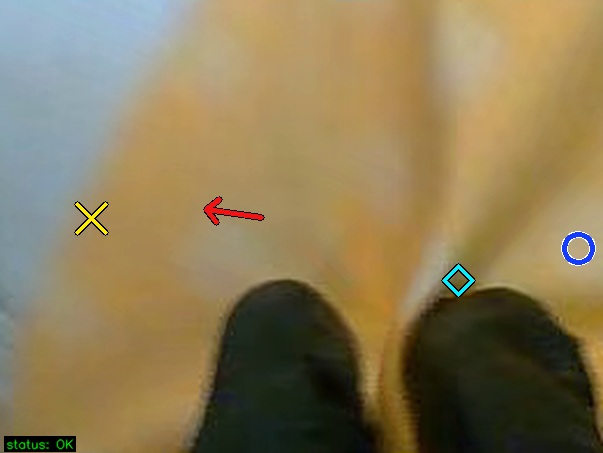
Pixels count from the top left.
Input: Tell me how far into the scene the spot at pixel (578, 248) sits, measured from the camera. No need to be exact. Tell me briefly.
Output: About 10 cm.
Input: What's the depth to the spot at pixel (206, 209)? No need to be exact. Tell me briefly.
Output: Its depth is about 12 cm.
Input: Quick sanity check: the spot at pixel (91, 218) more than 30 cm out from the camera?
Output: No
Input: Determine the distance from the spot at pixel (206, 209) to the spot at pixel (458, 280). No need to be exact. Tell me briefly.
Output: About 4 cm, straight-line.
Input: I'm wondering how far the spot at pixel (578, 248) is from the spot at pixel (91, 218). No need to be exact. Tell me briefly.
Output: Just about 7 cm.
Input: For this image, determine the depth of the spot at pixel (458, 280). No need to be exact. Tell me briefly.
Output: The camera is 10 cm from the spot at pixel (458, 280).
